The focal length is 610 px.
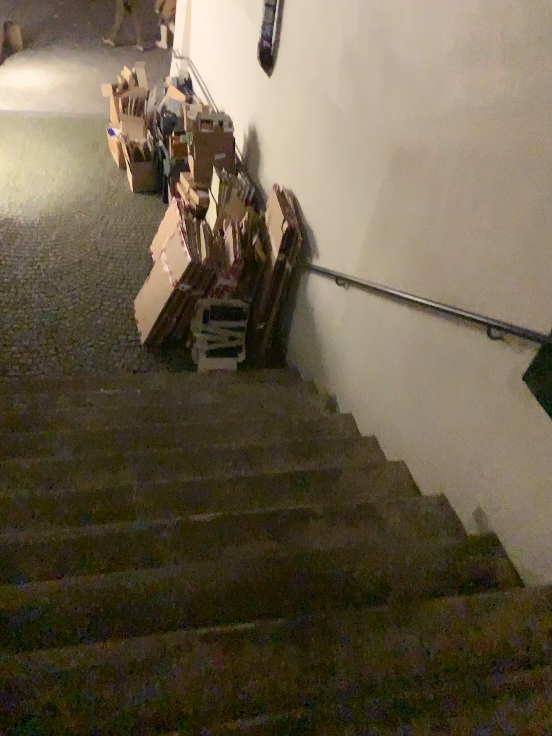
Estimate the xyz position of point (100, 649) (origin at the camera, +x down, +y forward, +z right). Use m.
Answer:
(0.82, 1.74, -0.50)

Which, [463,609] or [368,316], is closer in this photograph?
[463,609]

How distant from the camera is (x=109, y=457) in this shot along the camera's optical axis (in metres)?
3.13

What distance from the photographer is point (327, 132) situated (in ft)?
12.3

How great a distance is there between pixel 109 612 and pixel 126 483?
94cm

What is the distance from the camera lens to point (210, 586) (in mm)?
2117

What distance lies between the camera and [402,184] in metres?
2.95

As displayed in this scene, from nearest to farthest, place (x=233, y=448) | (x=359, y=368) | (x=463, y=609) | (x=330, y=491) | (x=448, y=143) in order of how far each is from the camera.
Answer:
(x=463, y=609)
(x=448, y=143)
(x=330, y=491)
(x=233, y=448)
(x=359, y=368)

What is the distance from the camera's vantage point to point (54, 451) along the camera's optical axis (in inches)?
124

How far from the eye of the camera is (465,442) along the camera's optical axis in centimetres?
255

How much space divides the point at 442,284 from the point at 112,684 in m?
1.97

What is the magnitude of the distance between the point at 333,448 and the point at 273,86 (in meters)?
2.91

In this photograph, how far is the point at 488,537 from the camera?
94.2 inches

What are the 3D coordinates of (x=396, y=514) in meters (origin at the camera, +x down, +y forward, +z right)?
(0.68, 2.68, 0.53)

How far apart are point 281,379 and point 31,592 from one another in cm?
283

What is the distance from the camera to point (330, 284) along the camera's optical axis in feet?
12.8

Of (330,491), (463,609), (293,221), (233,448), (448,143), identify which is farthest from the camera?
(293,221)

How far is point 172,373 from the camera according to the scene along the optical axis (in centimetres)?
459

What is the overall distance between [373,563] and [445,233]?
1398 millimetres

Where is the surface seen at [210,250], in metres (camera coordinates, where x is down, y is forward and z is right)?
(-0.85, 4.73, -0.50)

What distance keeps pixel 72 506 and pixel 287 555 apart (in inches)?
38.9

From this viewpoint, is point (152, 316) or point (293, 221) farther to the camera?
point (152, 316)

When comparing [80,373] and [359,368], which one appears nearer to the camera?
[359,368]
